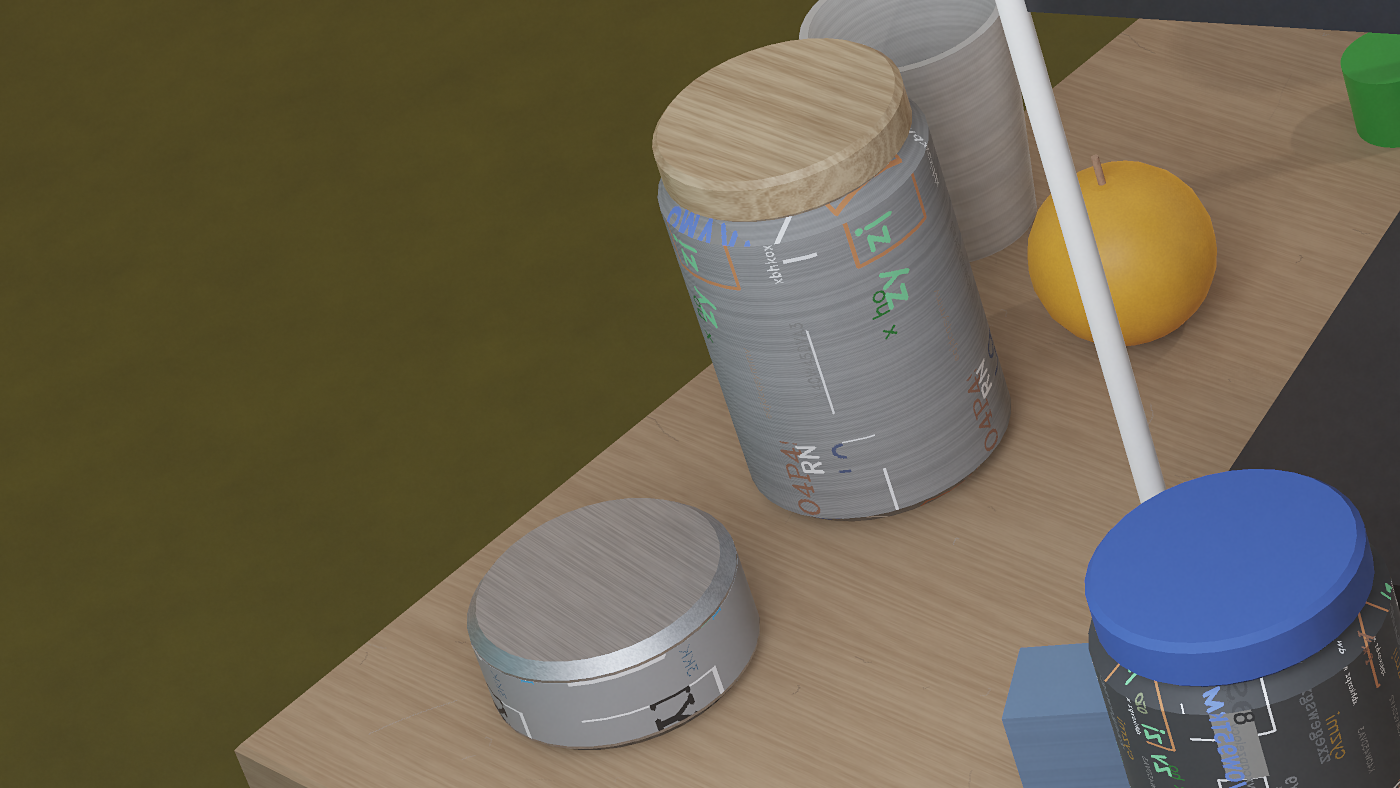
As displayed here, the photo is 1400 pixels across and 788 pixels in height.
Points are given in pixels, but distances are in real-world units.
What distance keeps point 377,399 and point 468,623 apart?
148.0 centimetres

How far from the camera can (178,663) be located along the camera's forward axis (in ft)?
9.652

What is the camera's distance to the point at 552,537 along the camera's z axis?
1.641m

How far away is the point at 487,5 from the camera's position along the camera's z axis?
342.8 centimetres

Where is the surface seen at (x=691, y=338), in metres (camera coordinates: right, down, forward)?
(-0.005, -0.032, 3.059)

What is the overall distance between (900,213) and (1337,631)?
270 millimetres

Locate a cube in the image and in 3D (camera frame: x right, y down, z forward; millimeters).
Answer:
(1061, 721), at (102, 92, 1513)

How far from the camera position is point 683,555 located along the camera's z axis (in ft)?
5.299

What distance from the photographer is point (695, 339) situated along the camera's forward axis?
3.057 meters

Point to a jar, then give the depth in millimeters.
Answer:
(1247, 638), 1376 millimeters

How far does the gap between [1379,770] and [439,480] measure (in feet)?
5.378

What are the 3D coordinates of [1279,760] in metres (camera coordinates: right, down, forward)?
(0.151, 0.095, 1.393)

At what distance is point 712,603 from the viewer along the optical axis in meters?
1.597

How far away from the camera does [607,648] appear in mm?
1588

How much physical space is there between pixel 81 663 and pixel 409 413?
0.816 ft

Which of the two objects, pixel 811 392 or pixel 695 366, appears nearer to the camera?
pixel 811 392

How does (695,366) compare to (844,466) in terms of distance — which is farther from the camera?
(695,366)

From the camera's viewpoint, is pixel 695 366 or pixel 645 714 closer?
pixel 645 714

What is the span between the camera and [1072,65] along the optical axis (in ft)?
10.431
